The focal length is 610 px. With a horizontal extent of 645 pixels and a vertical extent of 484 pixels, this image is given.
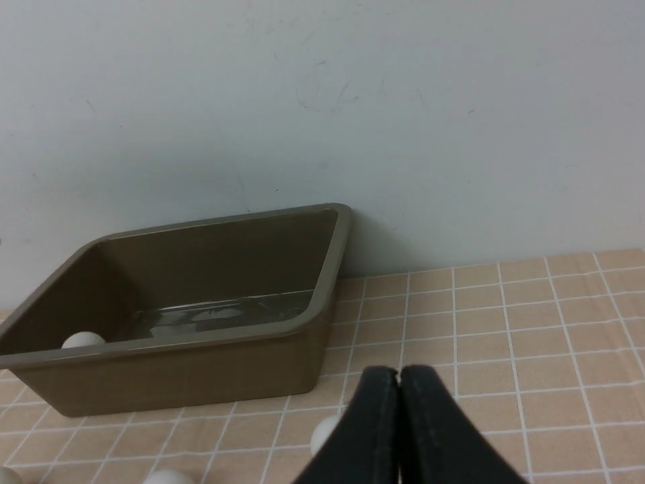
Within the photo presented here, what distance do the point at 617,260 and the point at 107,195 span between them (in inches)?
21.55

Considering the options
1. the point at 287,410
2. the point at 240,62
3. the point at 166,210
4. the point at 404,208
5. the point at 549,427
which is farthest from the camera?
the point at 166,210

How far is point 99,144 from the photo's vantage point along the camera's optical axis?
2.197 ft

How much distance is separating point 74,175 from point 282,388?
35.4 centimetres

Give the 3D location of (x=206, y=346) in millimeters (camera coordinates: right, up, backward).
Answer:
(-89, -81, -483)

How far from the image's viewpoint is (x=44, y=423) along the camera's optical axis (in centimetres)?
57.9

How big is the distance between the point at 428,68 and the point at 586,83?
14.3cm

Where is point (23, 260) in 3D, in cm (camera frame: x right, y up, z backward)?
(-35.7, -2.3, -77.3)

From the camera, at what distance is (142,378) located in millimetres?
521

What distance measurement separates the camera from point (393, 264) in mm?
671

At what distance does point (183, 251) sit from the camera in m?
0.682

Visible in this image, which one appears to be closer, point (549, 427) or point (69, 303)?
point (549, 427)

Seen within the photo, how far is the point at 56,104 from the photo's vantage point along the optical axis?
2.153 ft

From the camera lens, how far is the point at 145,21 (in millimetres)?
591

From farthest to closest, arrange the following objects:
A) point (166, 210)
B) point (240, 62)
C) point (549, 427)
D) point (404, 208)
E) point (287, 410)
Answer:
point (166, 210)
point (404, 208)
point (240, 62)
point (287, 410)
point (549, 427)

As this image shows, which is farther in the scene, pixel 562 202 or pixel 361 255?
pixel 361 255

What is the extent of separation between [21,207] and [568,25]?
612mm

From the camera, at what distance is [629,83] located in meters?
0.527

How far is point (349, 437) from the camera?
8.7cm

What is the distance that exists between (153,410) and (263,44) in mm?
346

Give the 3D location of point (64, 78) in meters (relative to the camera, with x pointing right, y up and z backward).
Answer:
(-0.254, 0.162, -0.639)

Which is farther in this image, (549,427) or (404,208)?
(404,208)

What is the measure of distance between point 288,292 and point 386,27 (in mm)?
297
